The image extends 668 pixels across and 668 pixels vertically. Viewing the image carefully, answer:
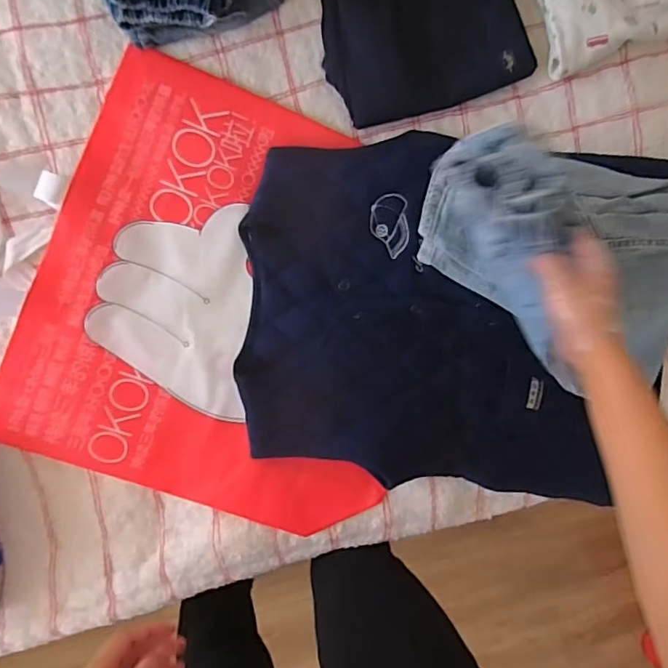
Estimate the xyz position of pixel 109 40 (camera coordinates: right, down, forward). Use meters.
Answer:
(-0.237, -0.312, 0.570)

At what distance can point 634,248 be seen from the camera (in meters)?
0.558

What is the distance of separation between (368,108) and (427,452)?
387mm

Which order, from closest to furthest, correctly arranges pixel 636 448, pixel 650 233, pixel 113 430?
pixel 636 448, pixel 650 233, pixel 113 430

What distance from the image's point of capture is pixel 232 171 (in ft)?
1.920

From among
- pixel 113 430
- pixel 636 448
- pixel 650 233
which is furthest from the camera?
pixel 113 430

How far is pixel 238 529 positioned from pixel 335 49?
54.4 cm

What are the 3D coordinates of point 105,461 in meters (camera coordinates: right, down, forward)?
(-0.249, 0.140, 0.617)

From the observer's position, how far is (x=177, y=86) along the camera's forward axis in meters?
0.571

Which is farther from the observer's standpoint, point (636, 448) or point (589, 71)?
point (589, 71)

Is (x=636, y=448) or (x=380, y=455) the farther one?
(x=380, y=455)

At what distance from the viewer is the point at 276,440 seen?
59.7 cm

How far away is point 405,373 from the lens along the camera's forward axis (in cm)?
60.0

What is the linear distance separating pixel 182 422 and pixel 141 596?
0.209 meters

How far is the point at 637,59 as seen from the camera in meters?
0.566

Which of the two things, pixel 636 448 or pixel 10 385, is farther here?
pixel 10 385

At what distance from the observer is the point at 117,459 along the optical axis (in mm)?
619

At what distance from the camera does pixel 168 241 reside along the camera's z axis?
59.3 cm

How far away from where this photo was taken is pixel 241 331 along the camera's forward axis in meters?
0.614

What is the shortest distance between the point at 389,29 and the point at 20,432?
580 millimetres

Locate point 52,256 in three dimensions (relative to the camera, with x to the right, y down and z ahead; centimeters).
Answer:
(-29.3, -8.2, 58.0)

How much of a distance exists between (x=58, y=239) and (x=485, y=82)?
0.482 metres

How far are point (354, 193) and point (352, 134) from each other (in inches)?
2.83
